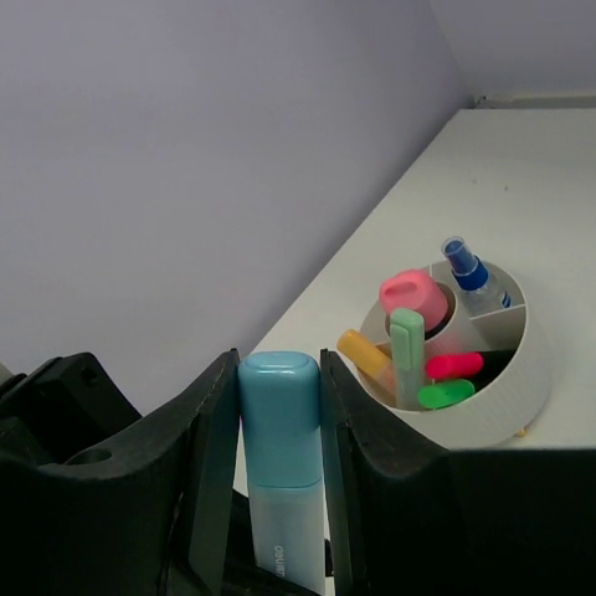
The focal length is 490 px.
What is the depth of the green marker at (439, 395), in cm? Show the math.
True size ≈ 4.1 cm
Edges: (418, 401), (475, 387)
Apparent size = √((475 − 418)² + (401 − 387)²) = 59 px
Depth = focal length × true size / apparent size = 490 × 4.1 / 59 = 34.1 cm
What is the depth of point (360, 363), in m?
0.407
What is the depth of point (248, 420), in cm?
14.1
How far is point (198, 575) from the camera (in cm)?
7.9
